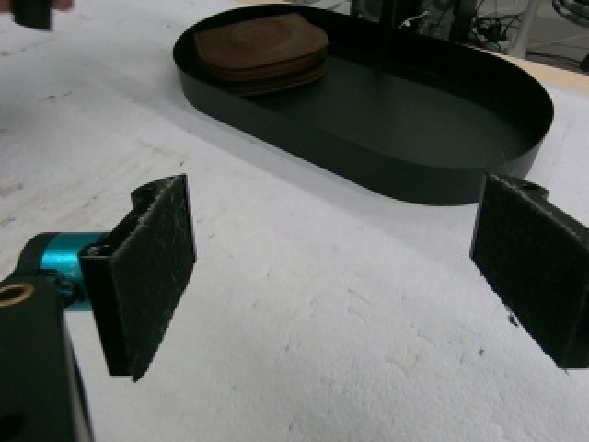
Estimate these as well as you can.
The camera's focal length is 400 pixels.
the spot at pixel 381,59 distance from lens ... 34.5 centimetres
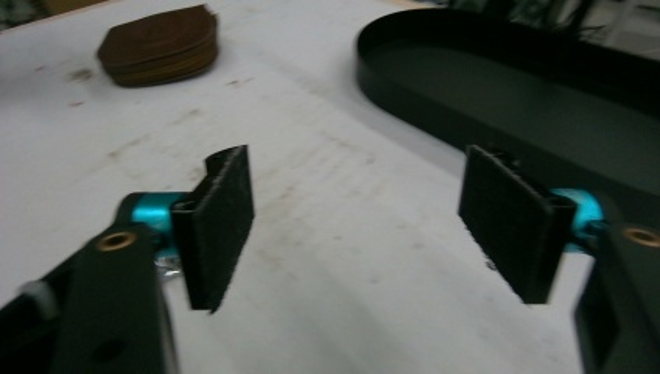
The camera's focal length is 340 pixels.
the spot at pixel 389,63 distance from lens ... 32.2 centimetres
